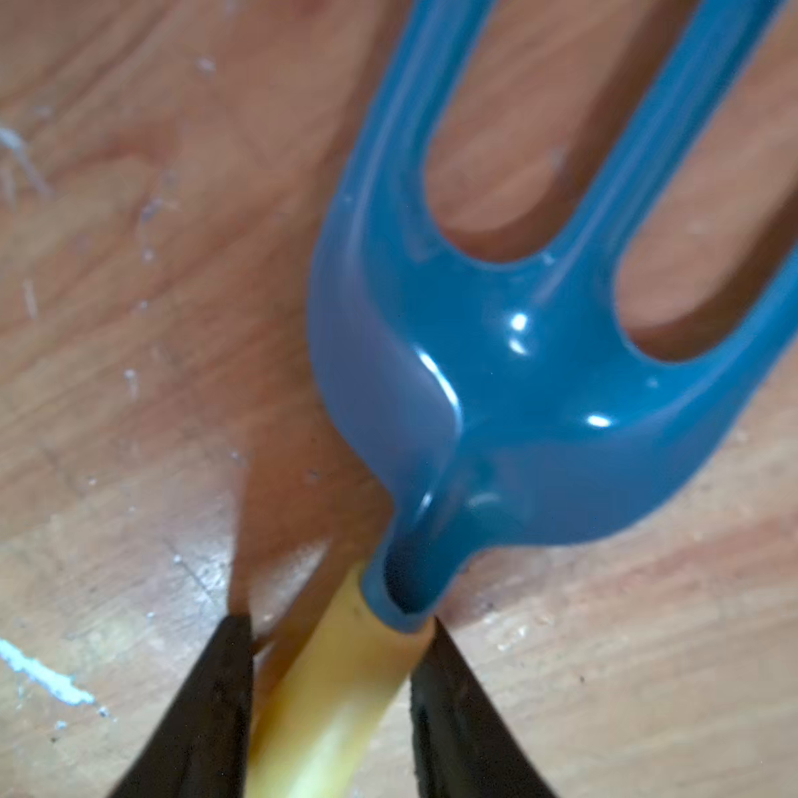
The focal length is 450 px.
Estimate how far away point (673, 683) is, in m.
0.10
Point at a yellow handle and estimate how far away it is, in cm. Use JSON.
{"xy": [320, 716], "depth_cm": 8.2}
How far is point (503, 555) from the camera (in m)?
0.09
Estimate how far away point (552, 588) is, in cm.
9.3
